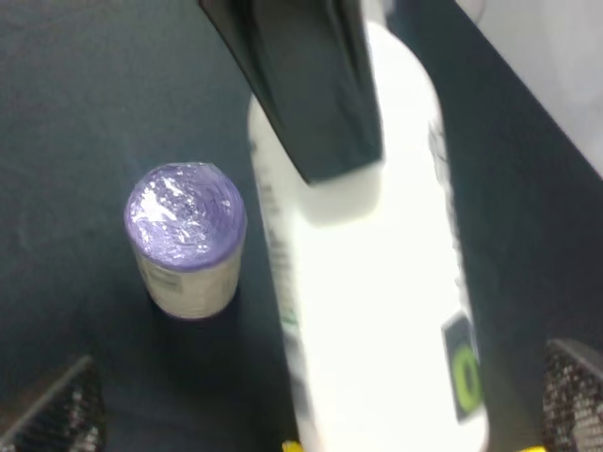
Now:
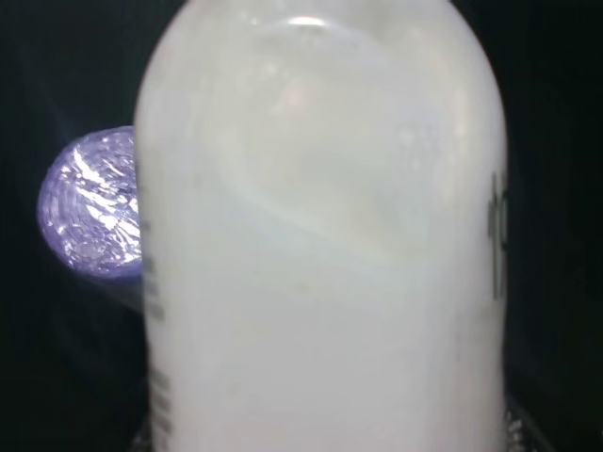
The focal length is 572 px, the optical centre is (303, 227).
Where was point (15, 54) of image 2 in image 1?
[90, 94]
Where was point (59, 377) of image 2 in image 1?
[87, 352]
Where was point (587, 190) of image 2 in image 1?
[523, 272]
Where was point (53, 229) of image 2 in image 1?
[136, 224]
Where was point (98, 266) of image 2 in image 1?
[164, 255]
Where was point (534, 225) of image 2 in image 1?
[479, 293]
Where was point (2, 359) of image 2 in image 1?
[42, 331]
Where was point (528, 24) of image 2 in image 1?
[493, 138]
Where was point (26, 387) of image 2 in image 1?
[59, 357]
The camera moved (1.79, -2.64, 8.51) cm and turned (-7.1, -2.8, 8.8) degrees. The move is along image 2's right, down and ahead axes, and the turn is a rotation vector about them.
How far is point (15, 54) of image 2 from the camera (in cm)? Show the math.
Match in image 1: (90, 94)
Lens distortion: small
With the camera's turn undone = (90, 94) rotated by (7.1, 2.8, -8.8) degrees = (91, 53)
Disparity in x = 91 - 15 = 76 px
Pixels from centre = 91 - 303 = -212 px
Depth = (focal length * move right - pixels from centre * move ahead) / disparity = (572 * 1.79 - (-212) * 8.51) / 76 = (1023.88 - (-1804.12)) / 76 = 2828 / 76 = 37.2 cm
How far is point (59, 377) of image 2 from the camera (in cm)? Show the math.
Match in image 1: (87, 352)
Lens distortion: small
With the camera's turn undone = (87, 352) rotated by (7.1, 2.8, -8.8) degrees = (138, 306)
Disparity in x = 138 - 59 = 79 px
Pixels from centre = 138 - 303 = -165 px
Depth = (focal length * move right - pixels from centre * move ahead) / disparity = (572 * 1.79 - (-165) * 8.51) / 79 = (1023.88 - (-1404.15)) / 79 = 2428.03 / 79 = 30.7 cm
